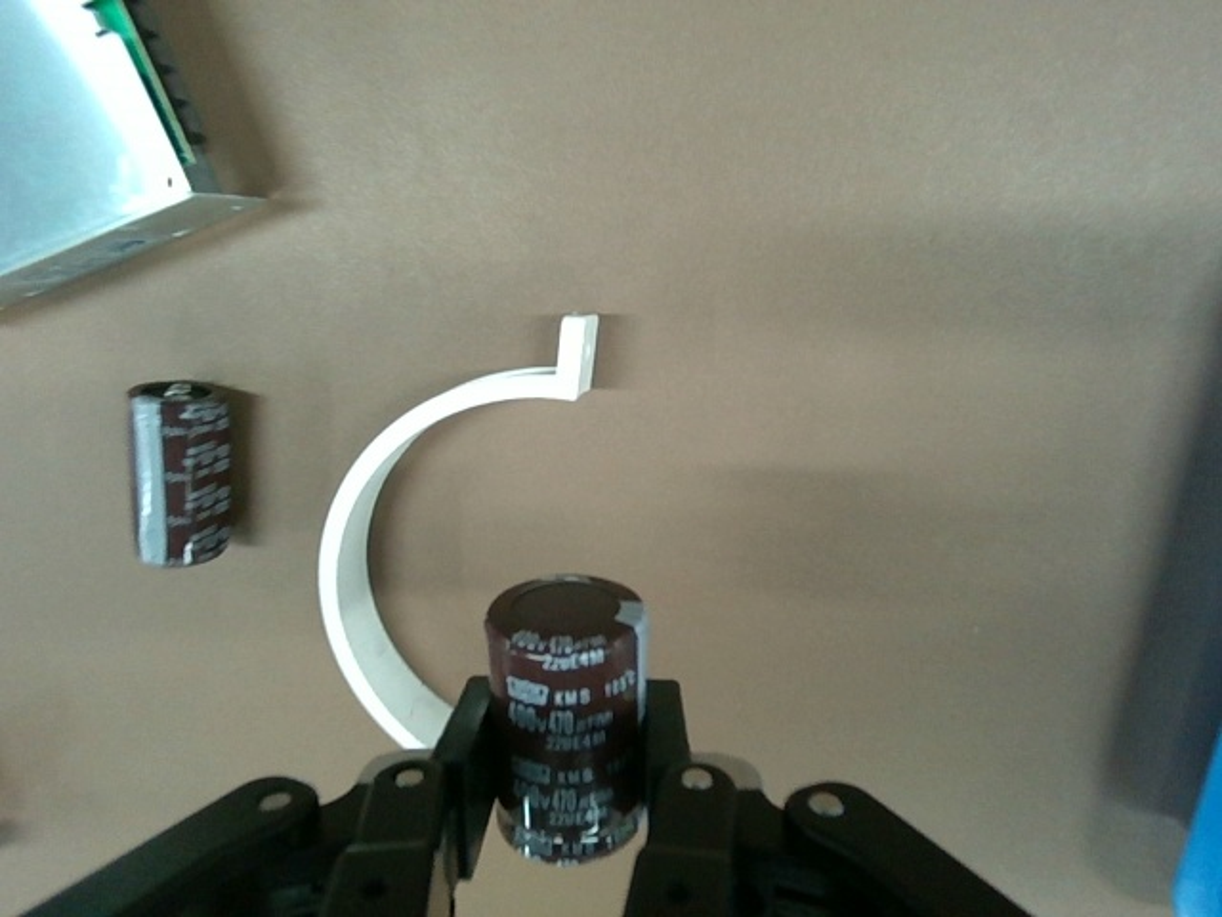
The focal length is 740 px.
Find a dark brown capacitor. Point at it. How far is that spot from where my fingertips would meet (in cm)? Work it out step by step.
Where the fingertips would meet: at (570, 746), depth ≈ 16.4 cm
Dark brown capacitor: at (562, 671), depth ≈ 12.6 cm
Forward = object depth − fingertip depth = 12.6 − 16.4 = -3.8 cm
Right of the fingertips ≈ 0.1 cm
Down from the fingertips ≈ -2.7 cm
Distance = √(forward² + right² + down²) = √((-3.8)² + 0.1² + (-2.7)²) = 4.7 cm
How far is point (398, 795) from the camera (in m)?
0.112
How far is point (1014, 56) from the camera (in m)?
0.209
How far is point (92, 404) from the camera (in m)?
0.274
